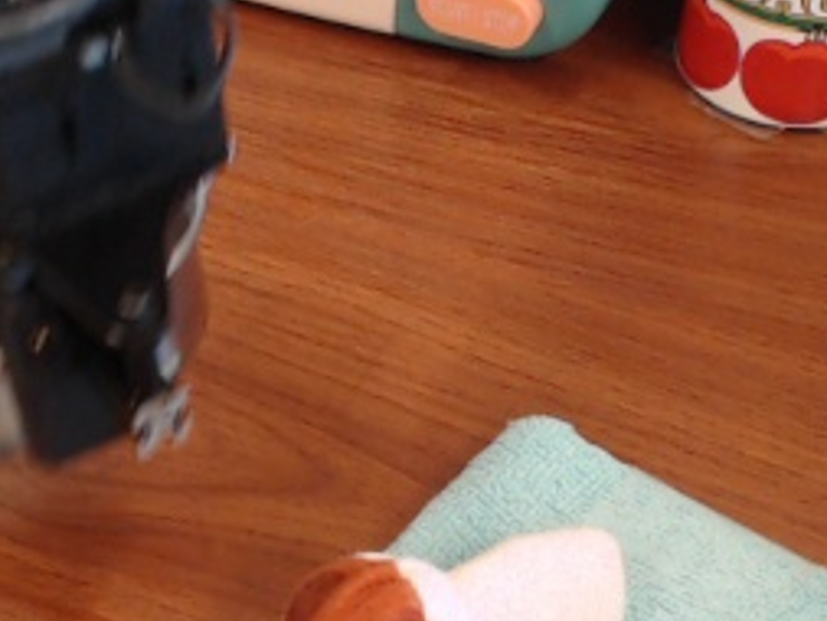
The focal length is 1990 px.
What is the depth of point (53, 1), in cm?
33.6
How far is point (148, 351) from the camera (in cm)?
35.6
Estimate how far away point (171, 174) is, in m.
0.375
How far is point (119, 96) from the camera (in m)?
0.360
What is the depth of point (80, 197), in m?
0.370
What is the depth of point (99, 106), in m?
0.359
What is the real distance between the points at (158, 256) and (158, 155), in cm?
2.5
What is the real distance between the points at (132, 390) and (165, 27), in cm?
6.5
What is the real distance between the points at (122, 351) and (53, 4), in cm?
6.6
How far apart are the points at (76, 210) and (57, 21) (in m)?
0.043
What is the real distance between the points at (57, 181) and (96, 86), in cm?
2.0
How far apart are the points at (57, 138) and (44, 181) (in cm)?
0.9
